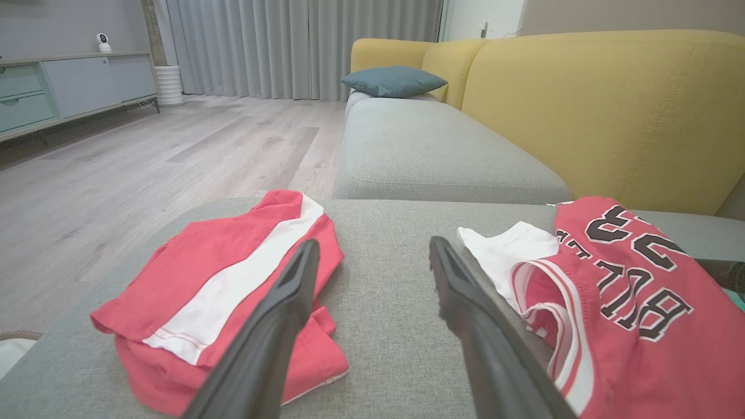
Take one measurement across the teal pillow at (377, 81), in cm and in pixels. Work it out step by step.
True size ~ 63.5 cm
Edge pixels: (341, 81), (446, 81)
Apparent size = 446 - 341 = 105 px
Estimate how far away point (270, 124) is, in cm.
232.6
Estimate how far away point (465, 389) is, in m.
0.194
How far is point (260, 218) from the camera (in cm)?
33.5
